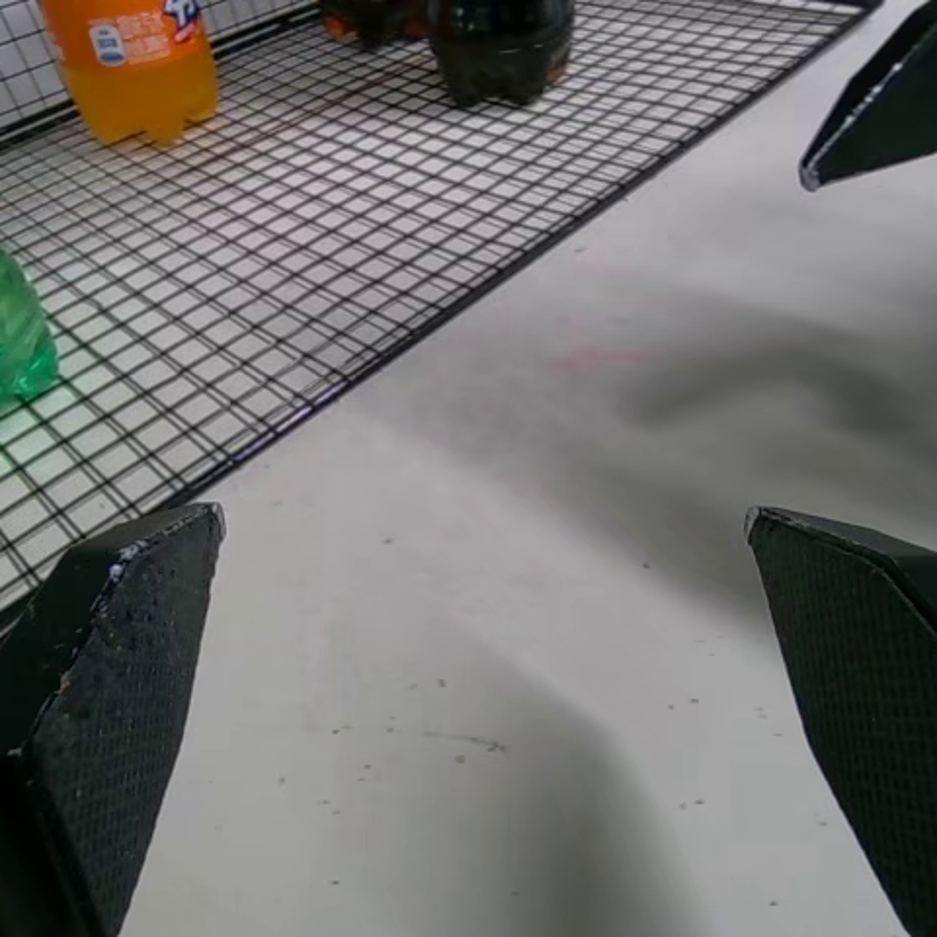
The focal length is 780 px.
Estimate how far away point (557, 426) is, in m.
0.186
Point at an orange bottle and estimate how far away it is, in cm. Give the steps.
Location: (135, 59)
Endpoints: (61, 73), (215, 73)
Span in the image = 215 - 61 = 154 px
Real span ~ 6.3 cm
Distance = focal length * real span / span in the image = 780 * 6.3 / 154 = 31.9 cm
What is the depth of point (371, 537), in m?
0.168
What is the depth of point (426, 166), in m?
0.299
